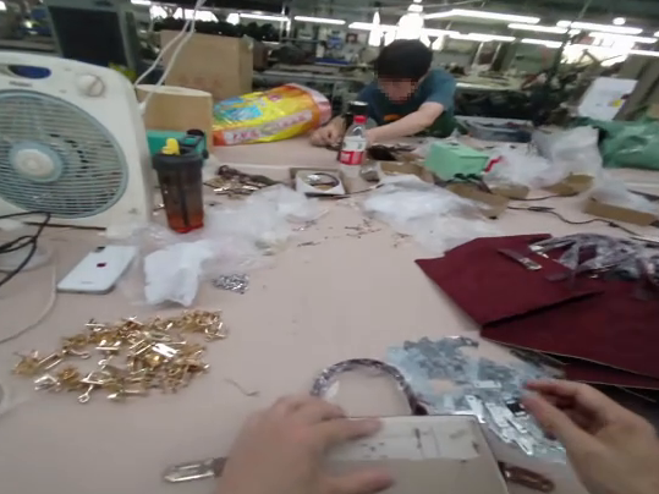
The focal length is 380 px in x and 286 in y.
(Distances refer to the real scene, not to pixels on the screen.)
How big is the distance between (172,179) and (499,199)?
0.827 m

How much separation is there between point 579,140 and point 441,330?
1326 mm

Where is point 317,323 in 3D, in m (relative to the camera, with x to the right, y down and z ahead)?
(-0.018, 0.144, 0.534)

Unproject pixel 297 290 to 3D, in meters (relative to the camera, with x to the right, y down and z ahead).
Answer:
(-0.052, 0.091, 0.600)

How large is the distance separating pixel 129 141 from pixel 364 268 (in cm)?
48.4

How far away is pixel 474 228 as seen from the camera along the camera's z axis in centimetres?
89.4

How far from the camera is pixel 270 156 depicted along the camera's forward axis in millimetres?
1327

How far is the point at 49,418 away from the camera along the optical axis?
14.00 inches

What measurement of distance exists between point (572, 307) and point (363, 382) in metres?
0.351

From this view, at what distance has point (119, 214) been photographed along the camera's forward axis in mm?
674

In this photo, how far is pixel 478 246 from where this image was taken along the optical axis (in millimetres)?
757

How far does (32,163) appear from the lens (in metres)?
0.581

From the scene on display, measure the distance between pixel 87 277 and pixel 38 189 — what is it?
258mm

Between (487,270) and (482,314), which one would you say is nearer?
(482,314)

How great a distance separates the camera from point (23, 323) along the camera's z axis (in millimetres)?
460

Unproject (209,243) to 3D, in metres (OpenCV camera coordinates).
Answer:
(-0.202, -0.006, 0.625)

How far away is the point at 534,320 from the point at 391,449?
0.338 metres

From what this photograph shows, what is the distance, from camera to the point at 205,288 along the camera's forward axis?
578 mm

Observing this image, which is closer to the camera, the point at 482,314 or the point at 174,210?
the point at 482,314

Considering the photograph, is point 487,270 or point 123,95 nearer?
point 123,95

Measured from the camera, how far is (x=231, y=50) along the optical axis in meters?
1.864
